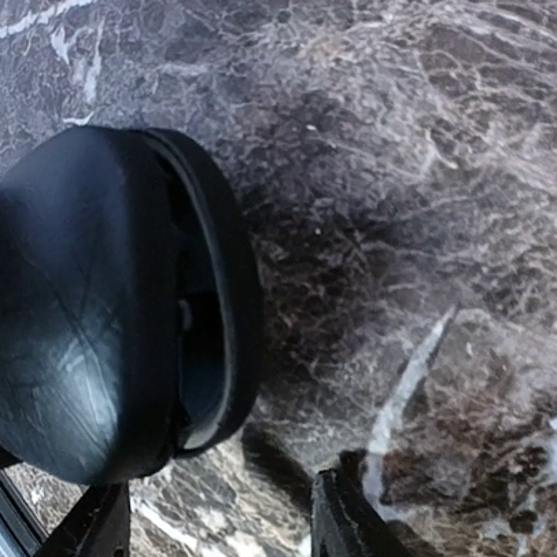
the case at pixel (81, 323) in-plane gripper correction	1.9 centimeters to the left, 5.3 centimeters up
